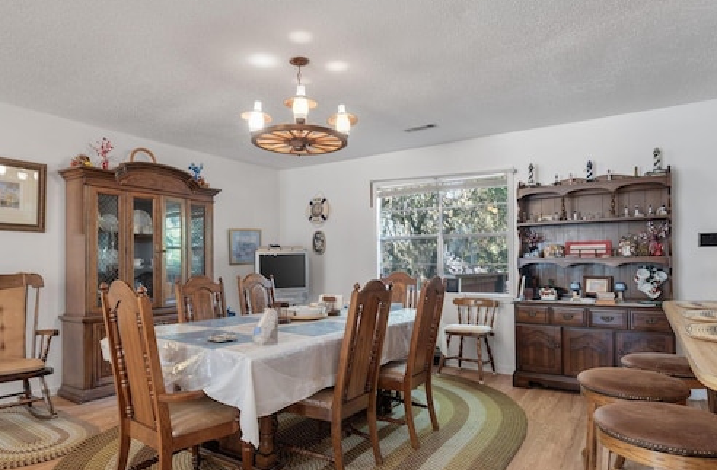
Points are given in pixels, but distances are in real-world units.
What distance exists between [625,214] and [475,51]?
234cm

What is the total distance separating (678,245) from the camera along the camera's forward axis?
422cm

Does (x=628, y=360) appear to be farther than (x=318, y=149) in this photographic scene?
No

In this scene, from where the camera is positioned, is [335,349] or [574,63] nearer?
[335,349]

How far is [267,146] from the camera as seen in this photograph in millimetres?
2923

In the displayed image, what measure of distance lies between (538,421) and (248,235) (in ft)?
13.0

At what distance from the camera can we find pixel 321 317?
10.8 ft

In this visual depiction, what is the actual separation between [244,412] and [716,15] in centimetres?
318

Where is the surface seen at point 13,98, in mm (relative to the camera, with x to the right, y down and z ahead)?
(-2744, -1087, 3552)

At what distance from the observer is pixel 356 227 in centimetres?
589

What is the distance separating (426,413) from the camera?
351 cm

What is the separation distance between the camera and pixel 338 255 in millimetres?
5994

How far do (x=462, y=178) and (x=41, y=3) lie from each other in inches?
161

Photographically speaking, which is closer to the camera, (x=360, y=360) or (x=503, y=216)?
(x=360, y=360)

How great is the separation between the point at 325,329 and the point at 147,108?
8.28 ft

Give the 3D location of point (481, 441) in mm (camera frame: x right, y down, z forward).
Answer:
(788, 1341, 2974)

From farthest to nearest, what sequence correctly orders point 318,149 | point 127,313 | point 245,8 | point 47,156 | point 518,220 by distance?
point 518,220 → point 47,156 → point 318,149 → point 245,8 → point 127,313

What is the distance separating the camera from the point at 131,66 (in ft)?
9.93

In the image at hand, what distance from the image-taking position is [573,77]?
3506 mm

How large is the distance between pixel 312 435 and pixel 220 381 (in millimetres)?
1227

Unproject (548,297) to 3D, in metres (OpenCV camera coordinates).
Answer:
(1.75, 0.59, 4.40)

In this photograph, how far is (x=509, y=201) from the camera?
498cm

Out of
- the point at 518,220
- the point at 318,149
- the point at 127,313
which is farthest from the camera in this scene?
the point at 518,220
